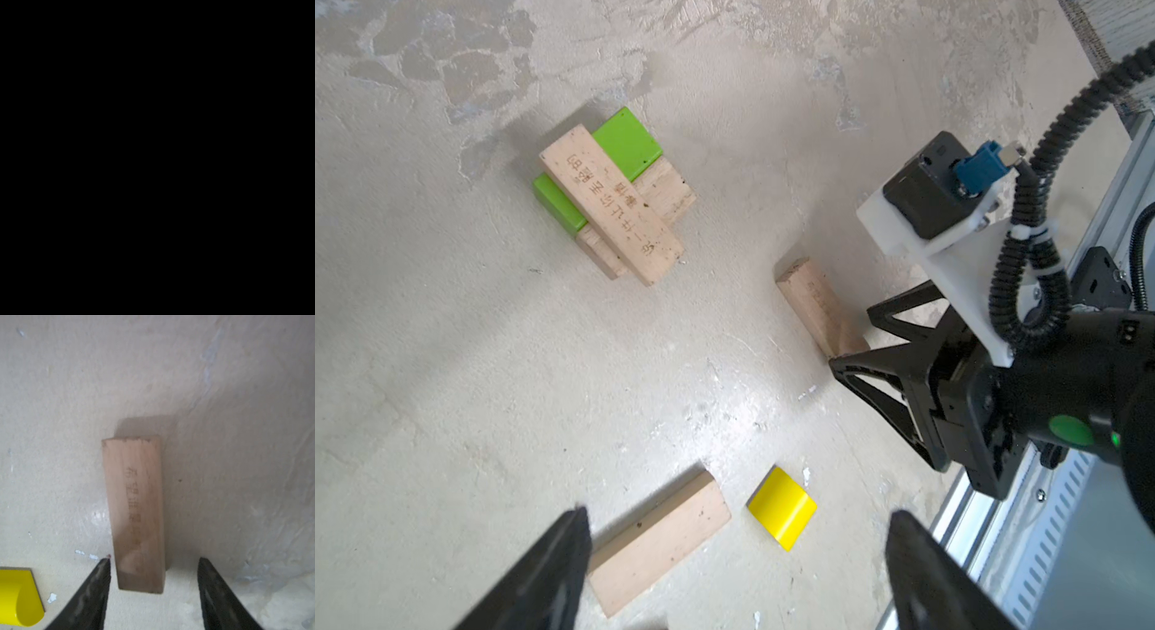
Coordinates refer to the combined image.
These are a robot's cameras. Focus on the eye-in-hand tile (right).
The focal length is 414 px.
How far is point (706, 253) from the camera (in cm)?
25.8
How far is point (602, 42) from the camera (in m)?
0.245
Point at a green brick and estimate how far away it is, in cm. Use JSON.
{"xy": [626, 141], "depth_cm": 21.5}
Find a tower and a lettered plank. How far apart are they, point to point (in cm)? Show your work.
Tower: at (606, 195), depth: about 19.4 cm
Lettered plank: at (630, 227), depth: about 19.8 cm
Gap in the image plane: about 1.8 cm
Depth gap = 19.8 - 19.4 = 0.4 cm
Total distance = sqrt(gap in the image plane^2 + depth gap^2) = sqrt(1.8^2 + 0.4^2) = 1.8 cm
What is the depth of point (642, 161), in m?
0.217
